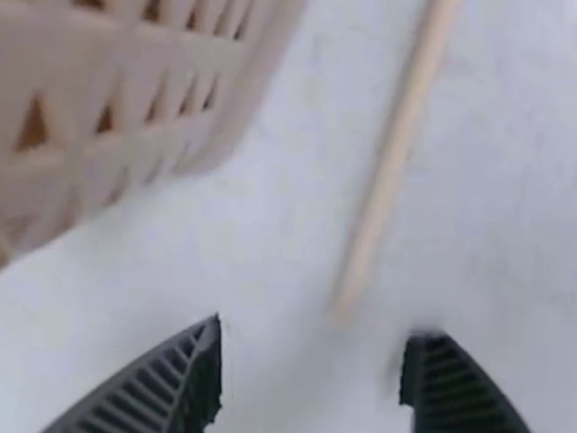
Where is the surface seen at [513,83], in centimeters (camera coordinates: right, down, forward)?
(4.7, -2.8, 12.5)

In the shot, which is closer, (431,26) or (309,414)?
(431,26)

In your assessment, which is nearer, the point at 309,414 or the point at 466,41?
the point at 466,41

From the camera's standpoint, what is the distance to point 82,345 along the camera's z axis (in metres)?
0.160

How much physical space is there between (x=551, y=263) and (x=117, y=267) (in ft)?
0.347

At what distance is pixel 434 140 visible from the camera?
131 mm

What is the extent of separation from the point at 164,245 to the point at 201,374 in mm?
46

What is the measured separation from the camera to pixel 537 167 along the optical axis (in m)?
0.133

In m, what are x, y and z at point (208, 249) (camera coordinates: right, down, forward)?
(-0.020, 0.008, 0.145)

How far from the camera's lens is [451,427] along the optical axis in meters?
0.093

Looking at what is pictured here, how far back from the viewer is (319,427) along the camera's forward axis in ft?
0.552

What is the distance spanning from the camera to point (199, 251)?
0.146m

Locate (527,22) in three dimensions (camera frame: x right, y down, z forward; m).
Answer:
(0.048, -0.039, 0.120)

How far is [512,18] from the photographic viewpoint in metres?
0.119

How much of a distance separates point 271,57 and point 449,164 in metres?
0.046

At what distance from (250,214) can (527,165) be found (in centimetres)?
6.3

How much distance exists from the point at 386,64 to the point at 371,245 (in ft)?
0.142

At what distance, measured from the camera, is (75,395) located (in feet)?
0.549

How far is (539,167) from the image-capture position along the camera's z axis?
133 millimetres

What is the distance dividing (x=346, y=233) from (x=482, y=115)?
40 millimetres
